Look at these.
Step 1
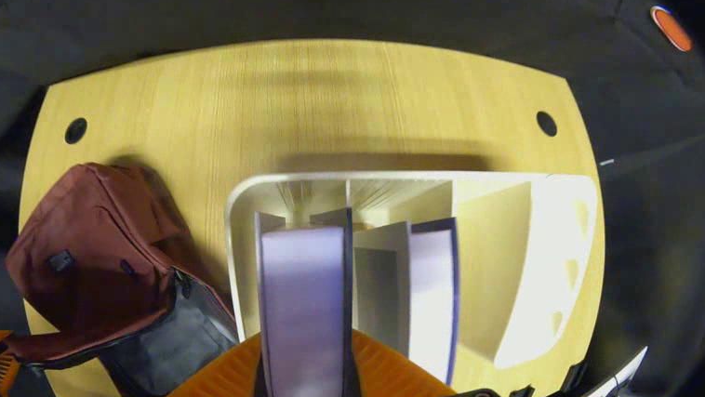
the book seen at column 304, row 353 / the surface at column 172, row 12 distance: 40.4 centimetres
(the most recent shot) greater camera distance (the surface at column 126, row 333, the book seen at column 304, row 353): The surface at column 126, row 333
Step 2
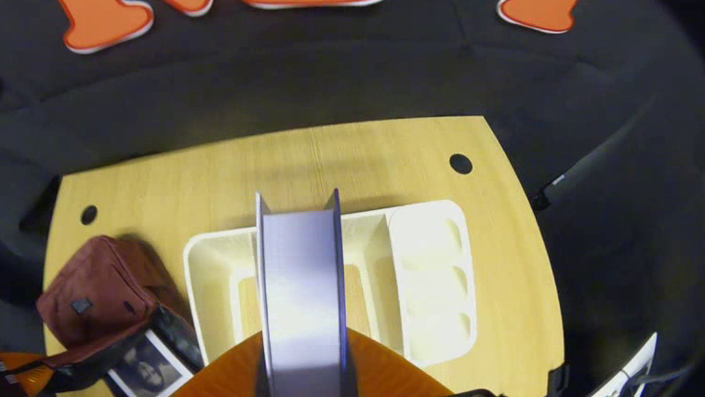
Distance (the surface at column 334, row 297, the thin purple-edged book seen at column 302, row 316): 1.3 centimetres
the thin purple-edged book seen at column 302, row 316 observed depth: 9.4 centimetres
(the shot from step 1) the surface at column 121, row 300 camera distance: 25.9 centimetres
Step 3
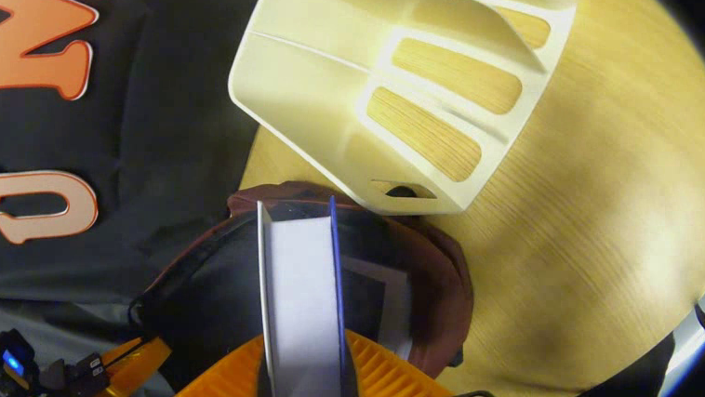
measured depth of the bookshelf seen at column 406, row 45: 32.3 centimetres
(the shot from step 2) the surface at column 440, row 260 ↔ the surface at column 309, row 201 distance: 27.9 centimetres
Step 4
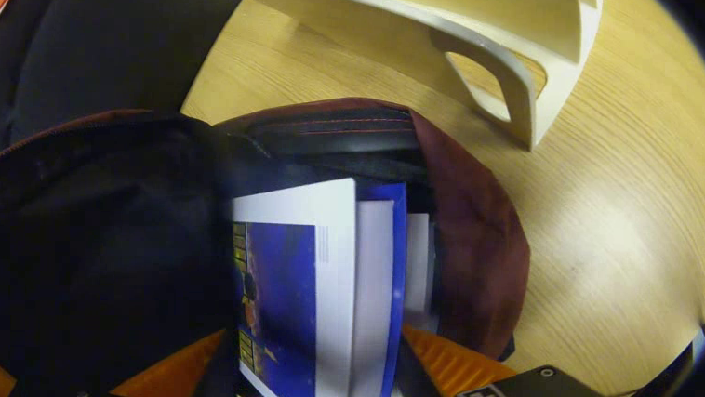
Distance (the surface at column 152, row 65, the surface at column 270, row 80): 24.0 centimetres
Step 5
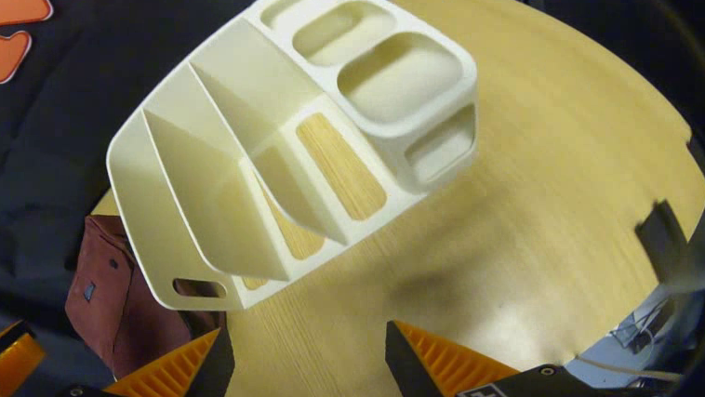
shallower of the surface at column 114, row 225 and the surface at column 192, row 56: The surface at column 192, row 56
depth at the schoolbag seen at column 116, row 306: 30.7 centimetres
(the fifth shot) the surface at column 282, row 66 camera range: 31.8 centimetres
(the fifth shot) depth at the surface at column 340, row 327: 29.1 centimetres
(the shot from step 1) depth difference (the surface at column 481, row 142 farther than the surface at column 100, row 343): 30.7 centimetres
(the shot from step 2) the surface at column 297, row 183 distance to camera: 55.5 centimetres
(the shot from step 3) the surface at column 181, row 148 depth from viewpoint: 51.3 centimetres
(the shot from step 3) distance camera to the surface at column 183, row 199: 58.4 centimetres
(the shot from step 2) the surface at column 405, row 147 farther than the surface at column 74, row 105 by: 35.5 centimetres
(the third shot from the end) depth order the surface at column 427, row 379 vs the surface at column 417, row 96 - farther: The surface at column 417, row 96
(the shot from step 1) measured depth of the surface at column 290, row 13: 31.1 centimetres
